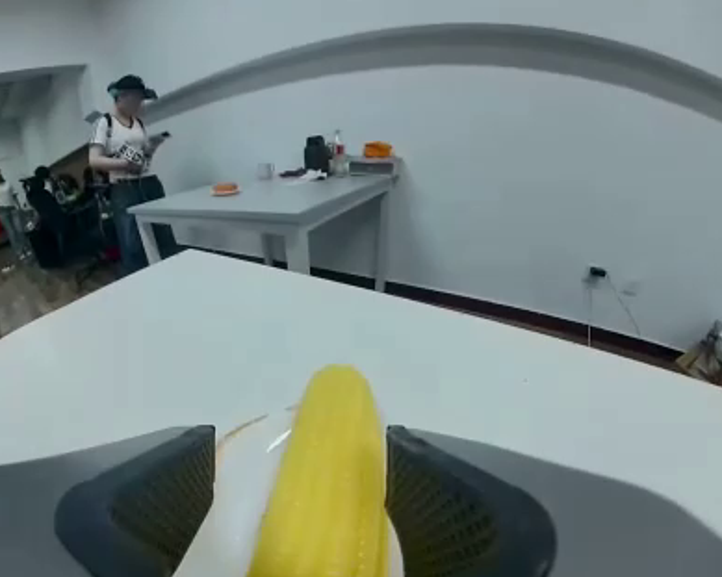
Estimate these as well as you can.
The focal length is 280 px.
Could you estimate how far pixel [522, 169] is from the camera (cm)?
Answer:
128.5 cm.
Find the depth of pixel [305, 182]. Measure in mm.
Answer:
1263 mm.
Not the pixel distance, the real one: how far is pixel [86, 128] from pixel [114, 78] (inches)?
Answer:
32.6 in.
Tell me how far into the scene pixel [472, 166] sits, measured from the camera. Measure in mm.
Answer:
1359 mm.
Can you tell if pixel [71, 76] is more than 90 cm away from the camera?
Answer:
Yes.
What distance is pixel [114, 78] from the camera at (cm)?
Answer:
160.8 cm.
